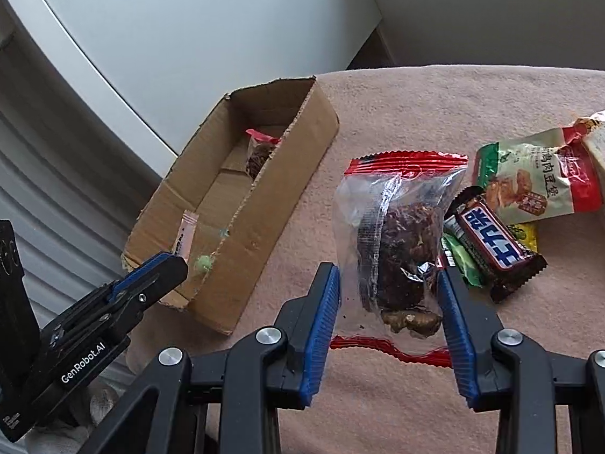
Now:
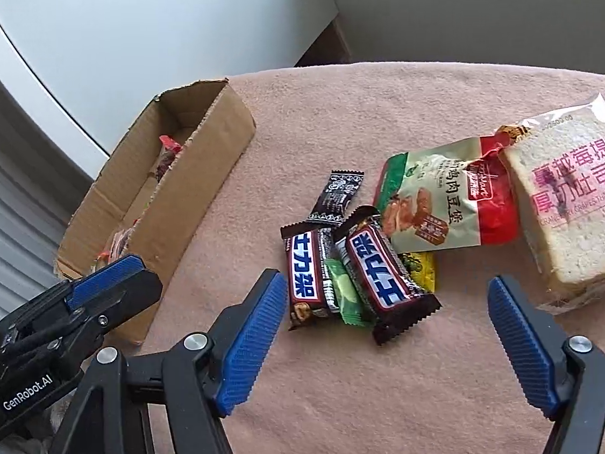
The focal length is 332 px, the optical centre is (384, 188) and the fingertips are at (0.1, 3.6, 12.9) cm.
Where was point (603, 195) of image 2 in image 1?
out of view
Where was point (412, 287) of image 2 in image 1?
[525, 250]
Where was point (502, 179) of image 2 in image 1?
[584, 161]
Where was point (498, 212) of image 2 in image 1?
[585, 186]
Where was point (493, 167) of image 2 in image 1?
[576, 151]
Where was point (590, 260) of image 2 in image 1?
out of view
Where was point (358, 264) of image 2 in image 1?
[474, 235]
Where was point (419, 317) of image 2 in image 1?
[529, 275]
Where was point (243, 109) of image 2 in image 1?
[329, 105]
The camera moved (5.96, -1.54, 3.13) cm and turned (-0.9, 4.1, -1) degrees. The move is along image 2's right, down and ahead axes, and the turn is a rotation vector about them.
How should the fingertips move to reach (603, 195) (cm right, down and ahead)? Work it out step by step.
Match in image 1: out of view, so can't triangulate
Depth by eye ~ 14.9 cm
Right of the camera ~ 11.7 cm
Down from the camera ~ 0.4 cm
From the fingertips = (right, down, depth) - fingertips = (11.7, 0.4, 14.9) - (0.1, 3.6, 12.9) = (11.6, -3.2, 2.0) cm
Would the fingertips close on that exact spot? no
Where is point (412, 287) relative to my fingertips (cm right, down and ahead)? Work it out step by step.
Match in image 1: (525, 250)
Lens distortion: too large to triangulate
Depth by eye ~ 17.0 cm
Right of the camera = (x - centre x) * depth / focal length = (412 - 384) * 17.0 / 332 = 1.4 cm
Down from the camera = (y - centre y) * depth / focal length = (287 - 188) * 17.0 / 332 = 5.1 cm
From the fingertips = (right, down, depth) - fingertips = (1.4, 5.1, 17.0) - (0.1, 3.6, 12.9) = (1.3, 1.5, 4.1) cm
Would the fingertips close on that exact spot? no
